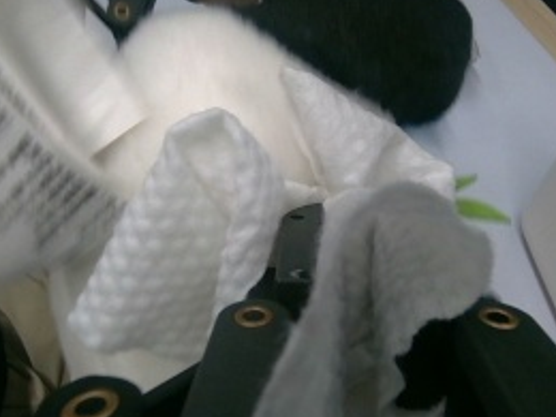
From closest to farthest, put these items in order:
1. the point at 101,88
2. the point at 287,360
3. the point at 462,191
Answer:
the point at 287,360 → the point at 101,88 → the point at 462,191

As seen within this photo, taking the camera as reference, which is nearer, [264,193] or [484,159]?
[264,193]

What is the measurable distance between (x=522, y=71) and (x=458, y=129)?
0.137 metres

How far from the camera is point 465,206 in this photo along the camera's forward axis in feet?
1.233

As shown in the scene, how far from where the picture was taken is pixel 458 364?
68 mm

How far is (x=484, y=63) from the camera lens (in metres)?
0.496

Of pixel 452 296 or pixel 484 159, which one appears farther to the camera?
pixel 484 159

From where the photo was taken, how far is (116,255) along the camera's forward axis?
0.109 m

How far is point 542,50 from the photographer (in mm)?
519

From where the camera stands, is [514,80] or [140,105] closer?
[140,105]

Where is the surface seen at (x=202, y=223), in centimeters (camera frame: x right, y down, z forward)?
(-1.7, 0.3, 10.8)

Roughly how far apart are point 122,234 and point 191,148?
26 mm

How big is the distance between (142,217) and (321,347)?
2.04 inches

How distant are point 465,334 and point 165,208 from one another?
0.212 ft

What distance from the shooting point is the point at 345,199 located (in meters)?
0.102

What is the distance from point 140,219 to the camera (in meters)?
0.102

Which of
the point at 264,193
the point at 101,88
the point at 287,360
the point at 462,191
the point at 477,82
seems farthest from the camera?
the point at 477,82

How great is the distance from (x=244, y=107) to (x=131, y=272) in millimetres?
51

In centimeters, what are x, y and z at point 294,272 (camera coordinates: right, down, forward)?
(0.3, 1.2, 8.5)

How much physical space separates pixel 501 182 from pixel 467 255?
1.172ft

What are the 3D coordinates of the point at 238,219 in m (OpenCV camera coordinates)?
(-0.008, 0.002, 0.100)

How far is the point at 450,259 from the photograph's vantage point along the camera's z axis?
75mm

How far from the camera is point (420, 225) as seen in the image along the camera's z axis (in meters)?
0.082
